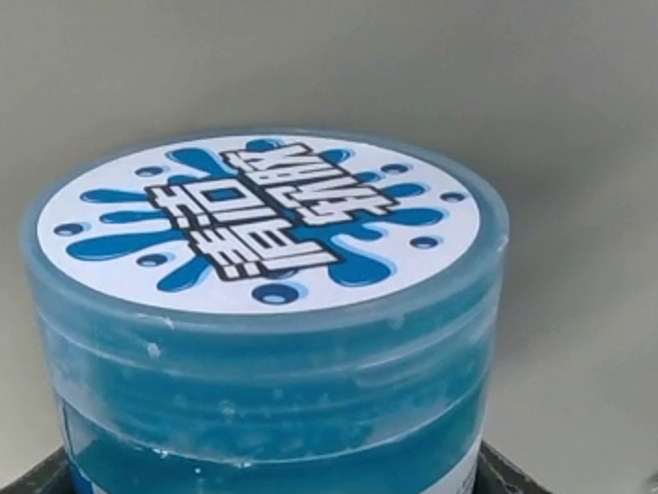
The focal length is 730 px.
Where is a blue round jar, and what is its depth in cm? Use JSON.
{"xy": [269, 301], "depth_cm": 8.3}
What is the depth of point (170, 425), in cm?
8.6
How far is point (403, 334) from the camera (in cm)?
8.5
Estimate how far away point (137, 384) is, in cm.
8.5
